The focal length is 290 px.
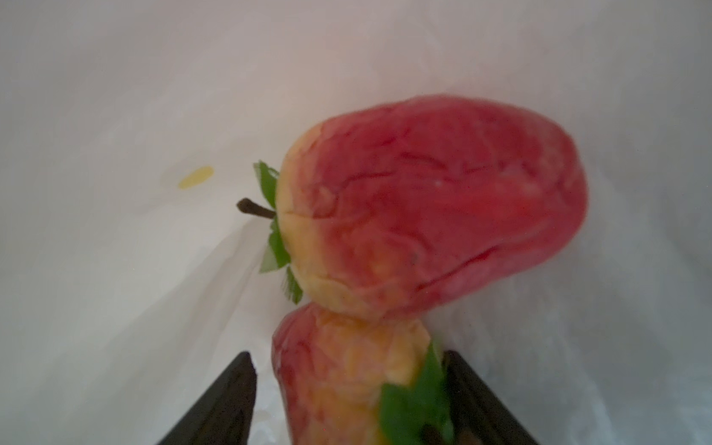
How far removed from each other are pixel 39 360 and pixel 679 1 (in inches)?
13.77

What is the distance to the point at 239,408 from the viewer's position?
0.280 feet

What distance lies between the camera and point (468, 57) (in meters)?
0.090

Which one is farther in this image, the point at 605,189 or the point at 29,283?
the point at 29,283

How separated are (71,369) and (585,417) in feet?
0.910

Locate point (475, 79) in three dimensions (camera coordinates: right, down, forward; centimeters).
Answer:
(3.8, -4.3, 9.0)

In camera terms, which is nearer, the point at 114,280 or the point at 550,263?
the point at 550,263

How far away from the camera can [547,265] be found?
0.278ft

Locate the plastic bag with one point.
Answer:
(107, 86)

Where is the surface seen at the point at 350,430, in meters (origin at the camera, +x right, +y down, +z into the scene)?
(-0.001, 0.050, 0.078)

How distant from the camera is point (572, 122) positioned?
3.06 inches

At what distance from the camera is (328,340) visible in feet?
0.276

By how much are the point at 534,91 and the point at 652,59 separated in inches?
0.95

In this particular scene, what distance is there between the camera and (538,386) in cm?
9.0

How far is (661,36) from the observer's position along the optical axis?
2.68 inches

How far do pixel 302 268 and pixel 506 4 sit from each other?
0.314 ft

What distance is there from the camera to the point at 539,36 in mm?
80

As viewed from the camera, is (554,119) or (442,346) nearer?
(554,119)
